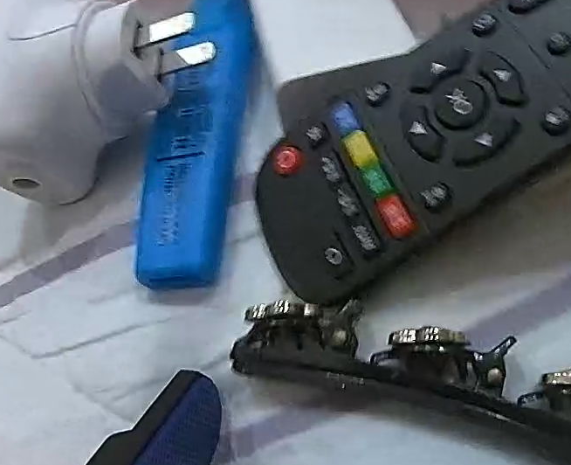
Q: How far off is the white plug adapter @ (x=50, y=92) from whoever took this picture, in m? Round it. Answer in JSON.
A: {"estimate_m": 0.12}
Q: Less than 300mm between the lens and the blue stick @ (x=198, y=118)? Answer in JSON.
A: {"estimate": true}
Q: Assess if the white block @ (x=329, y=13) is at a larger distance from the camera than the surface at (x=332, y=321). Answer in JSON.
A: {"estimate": true}
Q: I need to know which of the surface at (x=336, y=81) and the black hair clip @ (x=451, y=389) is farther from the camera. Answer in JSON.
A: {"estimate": "surface at (x=336, y=81)"}
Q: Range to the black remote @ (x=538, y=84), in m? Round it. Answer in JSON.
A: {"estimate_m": 0.10}
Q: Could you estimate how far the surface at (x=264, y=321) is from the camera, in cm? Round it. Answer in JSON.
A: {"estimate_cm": 11}
